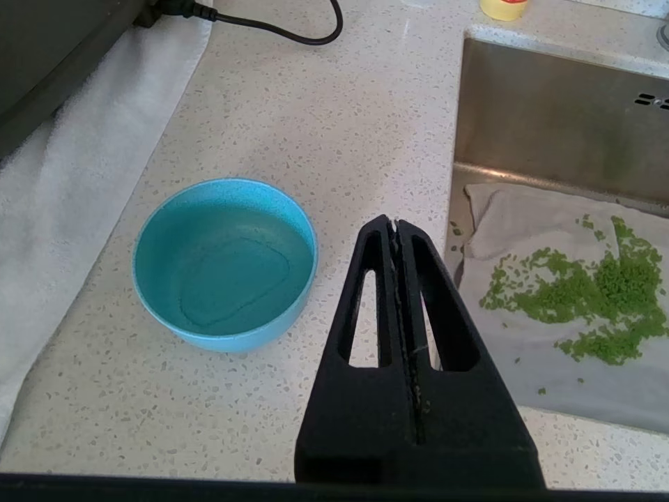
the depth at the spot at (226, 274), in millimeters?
317 mm
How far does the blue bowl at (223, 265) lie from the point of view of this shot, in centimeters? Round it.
32 cm
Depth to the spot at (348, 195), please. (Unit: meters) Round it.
0.36 m
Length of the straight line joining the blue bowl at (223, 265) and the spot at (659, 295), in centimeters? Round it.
57 cm
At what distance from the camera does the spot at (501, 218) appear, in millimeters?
605 mm
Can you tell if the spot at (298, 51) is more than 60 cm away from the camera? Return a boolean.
false
